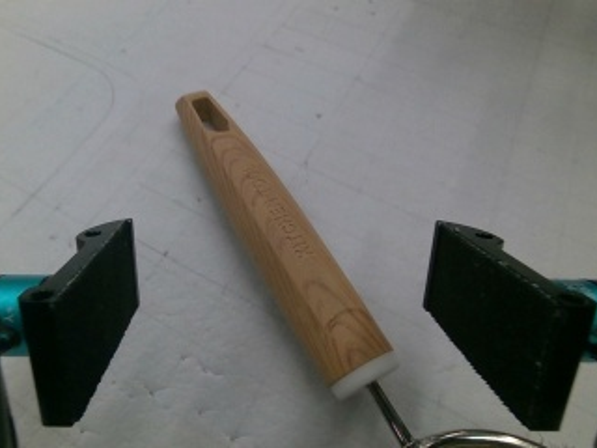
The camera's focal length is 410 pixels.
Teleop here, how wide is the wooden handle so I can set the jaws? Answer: 2 cm.
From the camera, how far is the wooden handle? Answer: 11 cm.
